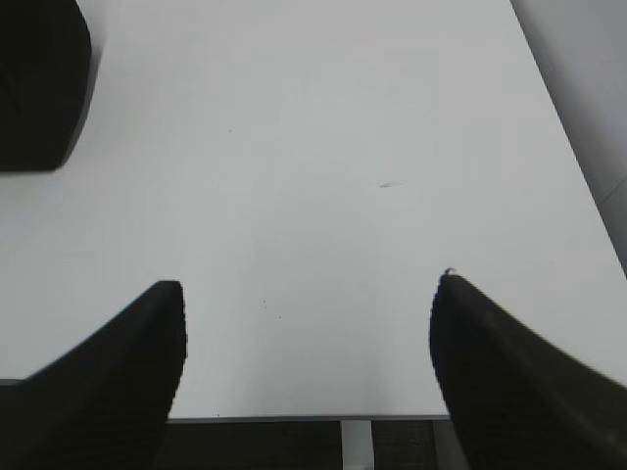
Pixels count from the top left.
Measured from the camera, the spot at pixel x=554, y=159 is 45.8 cm away.
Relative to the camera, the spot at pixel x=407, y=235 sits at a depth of 39.6 cm.
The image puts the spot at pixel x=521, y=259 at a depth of 39.3 cm.
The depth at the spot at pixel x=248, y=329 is 34.2 cm.
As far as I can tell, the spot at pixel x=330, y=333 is 34.6 cm from the camera.
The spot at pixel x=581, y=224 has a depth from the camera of 41.8 cm.
